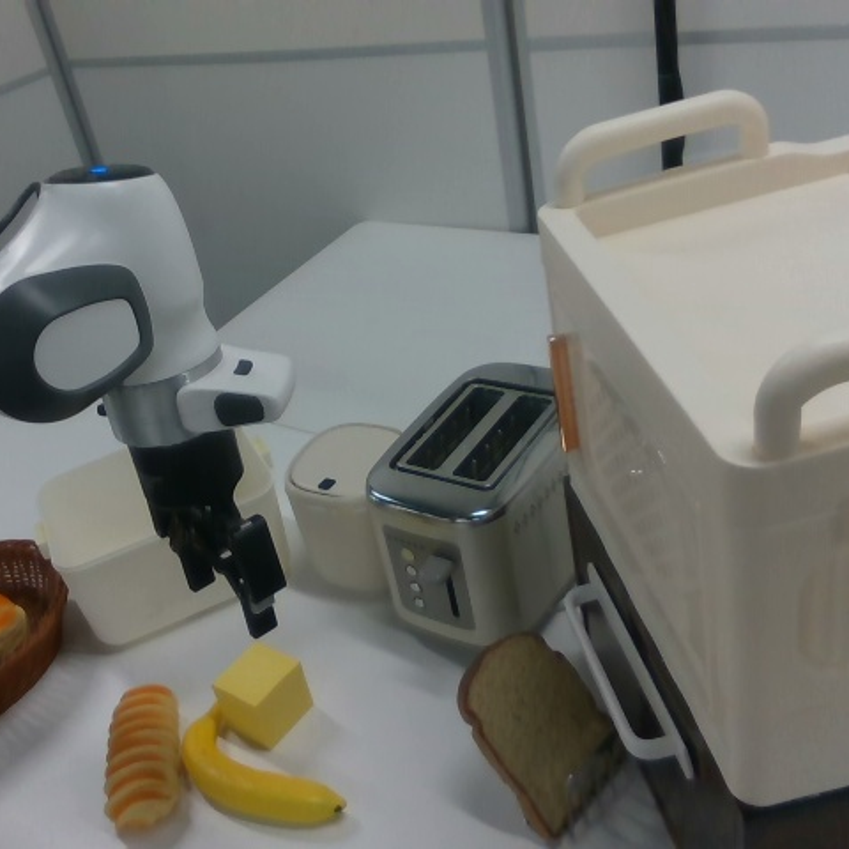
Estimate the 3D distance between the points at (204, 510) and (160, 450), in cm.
5.5
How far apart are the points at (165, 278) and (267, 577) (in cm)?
22.7
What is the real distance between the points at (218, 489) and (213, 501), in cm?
1.0
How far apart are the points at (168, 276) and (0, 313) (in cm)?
11.5
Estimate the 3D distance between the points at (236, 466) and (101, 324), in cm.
17.2
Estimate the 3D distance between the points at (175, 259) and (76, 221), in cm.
6.8
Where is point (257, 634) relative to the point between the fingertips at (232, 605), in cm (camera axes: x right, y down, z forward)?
2.2, 1.4, -4.3
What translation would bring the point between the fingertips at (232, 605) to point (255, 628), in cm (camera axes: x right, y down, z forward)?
2.1, 0.9, -4.6
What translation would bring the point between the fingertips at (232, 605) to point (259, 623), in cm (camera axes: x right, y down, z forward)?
2.4, 0.4, -5.1
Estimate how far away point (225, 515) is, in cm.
76.2
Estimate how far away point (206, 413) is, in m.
0.711
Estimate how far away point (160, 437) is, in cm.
71.6
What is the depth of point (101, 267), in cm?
64.4
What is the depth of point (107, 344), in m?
0.638
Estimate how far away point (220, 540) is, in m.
0.765
